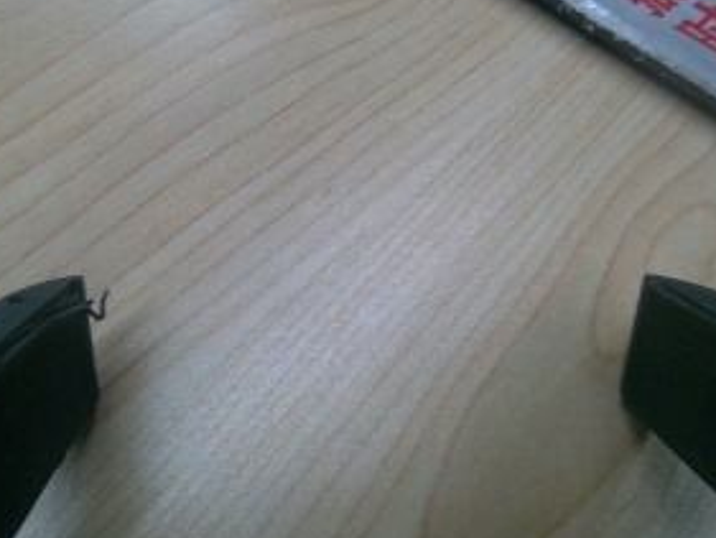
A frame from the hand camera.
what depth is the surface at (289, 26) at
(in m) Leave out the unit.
0.135
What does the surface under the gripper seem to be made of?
It seems to be made of pale wood, or something with a wood-grain finish.
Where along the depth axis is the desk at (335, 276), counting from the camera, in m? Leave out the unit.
0.106
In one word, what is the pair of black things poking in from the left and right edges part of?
Gripper
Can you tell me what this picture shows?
Two black gripper fingers are held over a light surface with wavy grain, and the corner of a dark-edged, silvery item with red markings shows at the top right.
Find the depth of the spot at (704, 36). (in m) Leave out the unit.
0.139
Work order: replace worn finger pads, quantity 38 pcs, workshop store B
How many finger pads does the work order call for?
38 pcs
